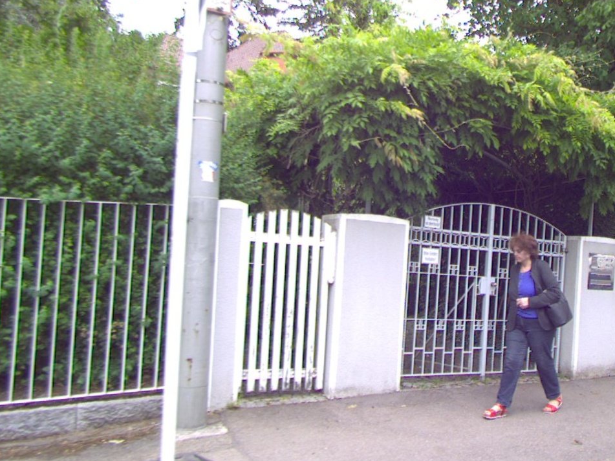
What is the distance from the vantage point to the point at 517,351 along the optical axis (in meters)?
5.42

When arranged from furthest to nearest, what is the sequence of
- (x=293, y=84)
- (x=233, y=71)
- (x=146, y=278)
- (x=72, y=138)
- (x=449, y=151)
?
(x=449, y=151) > (x=233, y=71) > (x=293, y=84) > (x=146, y=278) > (x=72, y=138)

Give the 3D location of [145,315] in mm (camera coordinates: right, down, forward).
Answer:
(-1313, 683, 5579)

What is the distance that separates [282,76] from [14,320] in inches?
127

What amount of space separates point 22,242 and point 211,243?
139 cm

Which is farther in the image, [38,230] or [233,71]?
[233,71]

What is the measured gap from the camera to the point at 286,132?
6.75m

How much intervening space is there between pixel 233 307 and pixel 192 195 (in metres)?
0.99

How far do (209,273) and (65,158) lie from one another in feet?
4.33

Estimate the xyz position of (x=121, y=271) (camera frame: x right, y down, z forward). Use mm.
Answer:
(-1429, 311, 5313)

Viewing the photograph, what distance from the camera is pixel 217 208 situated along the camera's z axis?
208 inches

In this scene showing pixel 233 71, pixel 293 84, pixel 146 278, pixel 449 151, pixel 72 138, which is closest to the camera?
pixel 72 138

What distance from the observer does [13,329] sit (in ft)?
17.1

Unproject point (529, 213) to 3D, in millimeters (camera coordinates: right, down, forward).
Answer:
(2873, -212, 7892)

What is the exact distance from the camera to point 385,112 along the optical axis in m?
5.47

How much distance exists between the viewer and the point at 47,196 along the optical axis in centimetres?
494

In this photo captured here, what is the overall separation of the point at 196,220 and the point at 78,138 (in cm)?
114

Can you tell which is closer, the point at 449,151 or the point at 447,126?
the point at 447,126

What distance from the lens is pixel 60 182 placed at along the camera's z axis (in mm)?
5148

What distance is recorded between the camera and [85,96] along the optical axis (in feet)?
17.8

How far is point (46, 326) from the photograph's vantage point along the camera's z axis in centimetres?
523

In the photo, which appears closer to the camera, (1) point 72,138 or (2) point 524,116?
(1) point 72,138

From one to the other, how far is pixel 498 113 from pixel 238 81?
264cm
